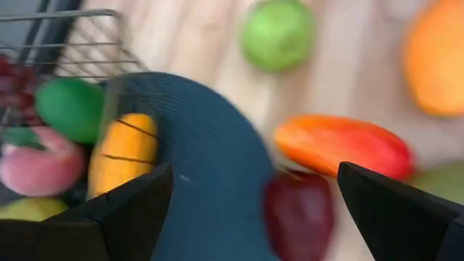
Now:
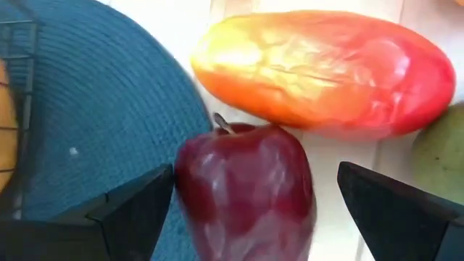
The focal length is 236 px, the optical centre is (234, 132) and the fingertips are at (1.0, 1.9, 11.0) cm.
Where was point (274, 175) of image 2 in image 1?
[318, 200]
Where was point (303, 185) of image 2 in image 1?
[332, 207]
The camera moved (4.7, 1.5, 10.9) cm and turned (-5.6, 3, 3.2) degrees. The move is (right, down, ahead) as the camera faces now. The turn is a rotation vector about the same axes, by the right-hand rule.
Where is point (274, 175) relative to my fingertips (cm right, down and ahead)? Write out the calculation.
In image 1: (318, 200)
Lens distortion: small
Without the rotation = (318, 200) rotated by (5.6, -3, -3.2) degrees = (306, 170)
Disparity in x = 306 - 274 = 32 px
Pixels from centre = 306 - 234 = 72 px
Depth = (focal length · move right - pixels from centre · move ahead) / disparity = (236 · 4.7 - 72 · 10.9) / 32 = (1109.2 - 784.8) / 32 = 324.4 / 32 = 10.1 cm
Right of the camera = (x - centre x) · depth / focal length = (274 - 234) · 10.1 / 236 = 1.7 cm
Down from the camera = (y - centre y) · depth / focal length = (175 - 132) · 10.1 / 236 = 1.8 cm
From the fingertips = (right, down, depth) - fingertips = (1.7, 1.8, 10.1) - (1.0, 1.9, 11.0) = (0.7, -0.1, -0.9) cm
Between the fingers? yes
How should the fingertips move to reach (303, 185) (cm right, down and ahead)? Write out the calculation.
In image 1: (332, 207)
Lens distortion: small, but the point shifts too little to triangulate reliably
Depth by eye ≈ 10.5 cm
Right of the camera = (x - centre x) · depth / focal length = (303 - 234) · 10.5 / 236 = 3.1 cm
Down from the camera = (y - centre y) · depth / focal length = (185 - 132) · 10.5 / 236 = 2.4 cm
From the fingertips = (right, down, depth) - fingertips = (3.1, 2.4, 10.5) - (1.0, 1.9, 11.0) = (2.1, 0.5, -0.5) cm
Between the fingers? maybe
